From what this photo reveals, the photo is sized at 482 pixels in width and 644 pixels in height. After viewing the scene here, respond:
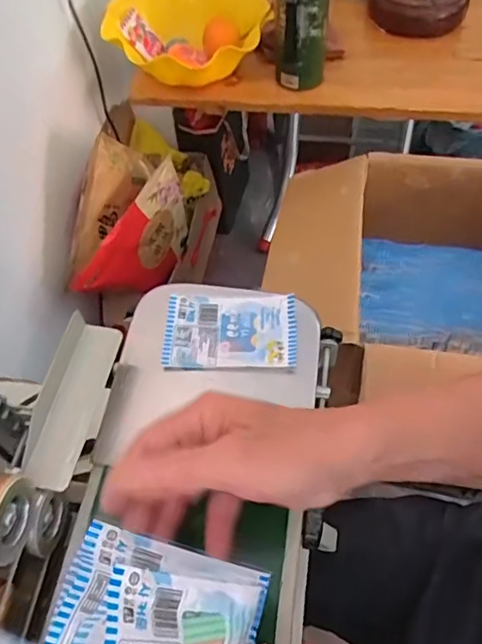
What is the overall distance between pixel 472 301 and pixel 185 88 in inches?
22.22

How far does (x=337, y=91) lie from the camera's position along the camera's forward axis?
0.870 metres

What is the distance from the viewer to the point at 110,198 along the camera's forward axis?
33.92 inches

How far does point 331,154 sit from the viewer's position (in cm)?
168.6

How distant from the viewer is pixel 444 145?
1318mm

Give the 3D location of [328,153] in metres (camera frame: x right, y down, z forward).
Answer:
(0.265, -0.510, 1.673)

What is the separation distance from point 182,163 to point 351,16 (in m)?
0.443

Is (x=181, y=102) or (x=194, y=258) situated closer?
(x=181, y=102)

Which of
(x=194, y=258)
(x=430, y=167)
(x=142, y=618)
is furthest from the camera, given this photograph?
(x=194, y=258)

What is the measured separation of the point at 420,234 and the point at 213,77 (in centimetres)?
42.2

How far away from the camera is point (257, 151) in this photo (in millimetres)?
1666

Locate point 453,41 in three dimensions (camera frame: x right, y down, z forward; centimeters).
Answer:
(37.8, -49.6, 98.3)

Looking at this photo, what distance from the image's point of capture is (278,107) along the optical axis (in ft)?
2.912

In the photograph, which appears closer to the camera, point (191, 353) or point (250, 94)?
point (191, 353)

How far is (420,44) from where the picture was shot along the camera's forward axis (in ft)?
3.293

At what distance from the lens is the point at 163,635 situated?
0.226m

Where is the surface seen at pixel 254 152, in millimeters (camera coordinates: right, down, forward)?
(41, -509, 1669)

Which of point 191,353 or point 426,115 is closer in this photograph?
point 191,353

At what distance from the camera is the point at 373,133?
1587 mm

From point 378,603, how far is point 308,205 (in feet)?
1.648

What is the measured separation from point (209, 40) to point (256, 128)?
0.760 metres

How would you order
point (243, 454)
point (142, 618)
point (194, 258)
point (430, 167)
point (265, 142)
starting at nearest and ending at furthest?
point (142, 618) < point (243, 454) < point (430, 167) < point (194, 258) < point (265, 142)

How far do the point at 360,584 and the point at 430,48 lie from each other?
91.2cm
